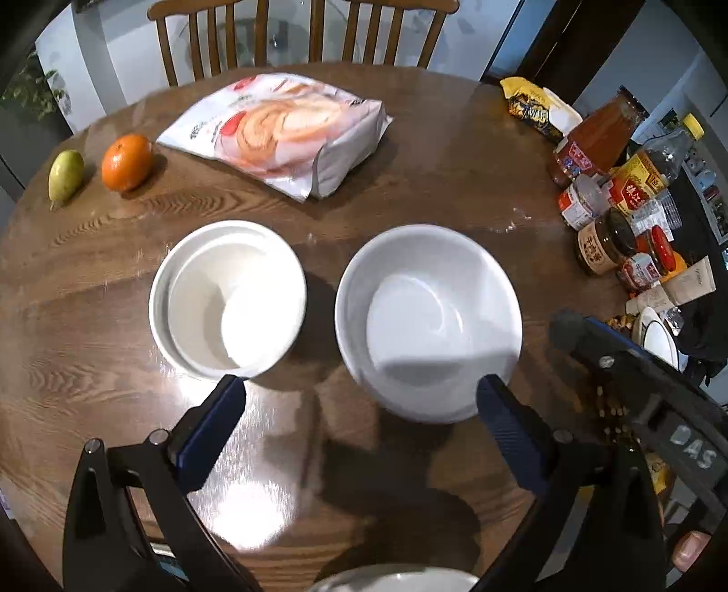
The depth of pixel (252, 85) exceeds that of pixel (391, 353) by 5.1 cm.
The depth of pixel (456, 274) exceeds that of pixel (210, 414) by 10.7 cm.
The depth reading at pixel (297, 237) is 20.6 cm.
